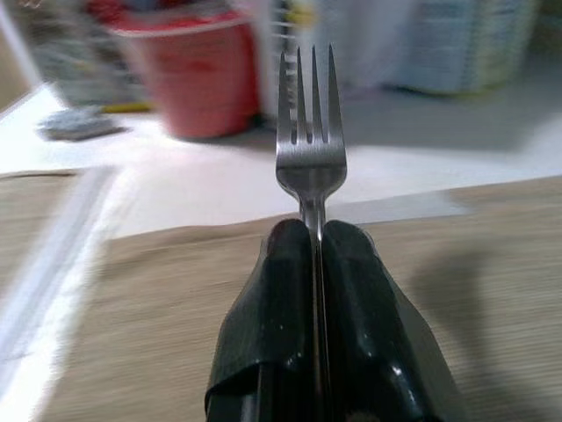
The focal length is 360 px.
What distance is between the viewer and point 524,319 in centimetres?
12.6

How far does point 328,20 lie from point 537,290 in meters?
0.18

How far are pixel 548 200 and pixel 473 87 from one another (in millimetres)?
132

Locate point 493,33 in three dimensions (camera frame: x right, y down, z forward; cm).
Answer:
(15.1, -12.7, 25.4)

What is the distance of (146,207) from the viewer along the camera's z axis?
0.21 metres

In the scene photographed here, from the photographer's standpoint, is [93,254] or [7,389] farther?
[93,254]

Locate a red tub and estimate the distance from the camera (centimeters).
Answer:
[189,74], 24.1 centimeters

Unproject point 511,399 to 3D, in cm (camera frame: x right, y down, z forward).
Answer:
(6.9, 5.8, 10.7)

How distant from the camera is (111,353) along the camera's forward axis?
0.14 meters

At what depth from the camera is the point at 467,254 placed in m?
0.15

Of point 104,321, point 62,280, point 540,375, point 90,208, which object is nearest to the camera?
point 540,375

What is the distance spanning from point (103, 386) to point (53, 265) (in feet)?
0.28

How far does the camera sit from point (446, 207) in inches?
7.01

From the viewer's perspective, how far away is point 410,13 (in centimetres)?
25.1

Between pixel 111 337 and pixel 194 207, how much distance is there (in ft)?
0.28

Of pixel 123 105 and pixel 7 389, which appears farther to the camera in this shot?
pixel 123 105

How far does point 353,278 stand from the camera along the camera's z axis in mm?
70

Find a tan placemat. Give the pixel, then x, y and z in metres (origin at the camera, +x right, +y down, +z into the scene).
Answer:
(159, 308), at (-0.053, 0.042, 0.151)

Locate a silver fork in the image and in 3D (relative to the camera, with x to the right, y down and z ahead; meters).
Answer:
(312, 149), at (0.010, -0.022, 0.130)

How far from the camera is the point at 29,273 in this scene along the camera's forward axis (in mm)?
179
